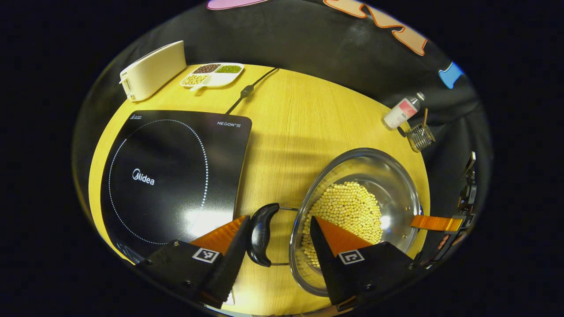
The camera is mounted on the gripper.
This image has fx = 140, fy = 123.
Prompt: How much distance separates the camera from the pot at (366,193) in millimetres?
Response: approximately 216 millimeters

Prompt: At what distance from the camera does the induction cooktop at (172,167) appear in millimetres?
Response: approximately 135 millimeters

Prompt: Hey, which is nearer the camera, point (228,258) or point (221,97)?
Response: point (228,258)

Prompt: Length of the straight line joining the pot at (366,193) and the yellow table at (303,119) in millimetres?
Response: approximately 205 millimeters

